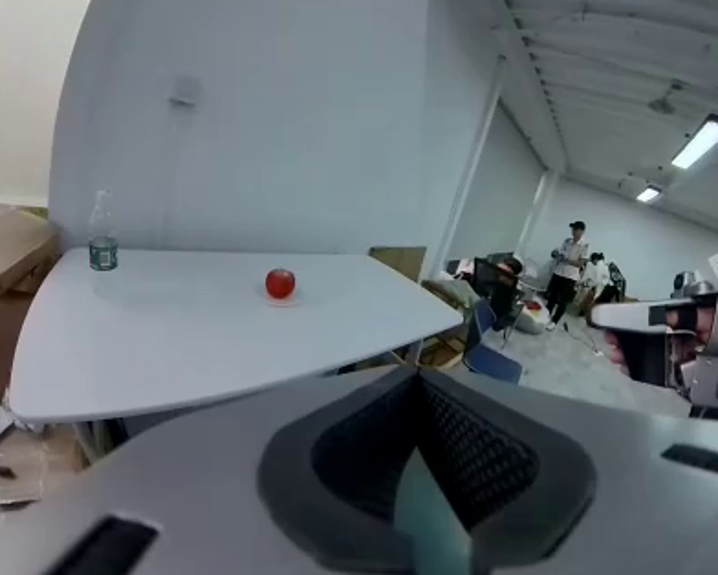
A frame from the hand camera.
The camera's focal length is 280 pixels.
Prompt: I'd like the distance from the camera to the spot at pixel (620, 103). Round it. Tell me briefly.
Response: 5 ft.

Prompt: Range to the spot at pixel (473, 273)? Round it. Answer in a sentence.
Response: The camera is 8 ft from the spot at pixel (473, 273).

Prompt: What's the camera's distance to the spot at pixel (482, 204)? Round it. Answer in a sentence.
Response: I'd estimate 9 ft.

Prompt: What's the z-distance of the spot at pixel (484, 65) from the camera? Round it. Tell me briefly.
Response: About 5 ft from the camera.

